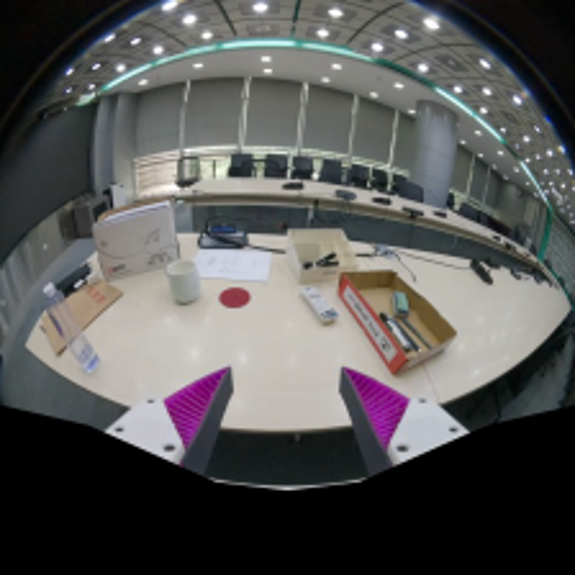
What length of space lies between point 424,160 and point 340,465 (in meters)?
4.898

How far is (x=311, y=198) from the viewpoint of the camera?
1885 mm

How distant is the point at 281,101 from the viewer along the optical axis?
382.8 centimetres

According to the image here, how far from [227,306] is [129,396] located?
0.360 meters

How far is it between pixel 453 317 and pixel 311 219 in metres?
1.805

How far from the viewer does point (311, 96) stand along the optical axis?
12.594ft

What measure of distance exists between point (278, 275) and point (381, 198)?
5.952 ft

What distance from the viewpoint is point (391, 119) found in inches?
170.93

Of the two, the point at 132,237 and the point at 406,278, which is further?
the point at 406,278

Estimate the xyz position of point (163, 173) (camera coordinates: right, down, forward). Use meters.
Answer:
(-2.962, -2.660, 4.156)

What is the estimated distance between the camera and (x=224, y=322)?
1.816ft

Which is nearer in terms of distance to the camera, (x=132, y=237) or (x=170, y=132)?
(x=132, y=237)

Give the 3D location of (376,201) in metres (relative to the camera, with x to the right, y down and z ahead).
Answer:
(0.875, -0.852, 2.020)

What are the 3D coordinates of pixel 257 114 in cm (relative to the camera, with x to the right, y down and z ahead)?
(-70.6, -392.8, 394.6)

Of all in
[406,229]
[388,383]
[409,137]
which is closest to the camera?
[388,383]

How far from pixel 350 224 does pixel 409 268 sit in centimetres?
134.8

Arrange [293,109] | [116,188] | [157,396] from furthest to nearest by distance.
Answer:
[293,109]
[116,188]
[157,396]

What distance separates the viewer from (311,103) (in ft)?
13.027

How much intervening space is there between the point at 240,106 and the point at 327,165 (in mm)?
2525

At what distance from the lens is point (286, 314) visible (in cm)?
60.0

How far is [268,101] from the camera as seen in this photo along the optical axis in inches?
148.81

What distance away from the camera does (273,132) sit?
429.5 centimetres
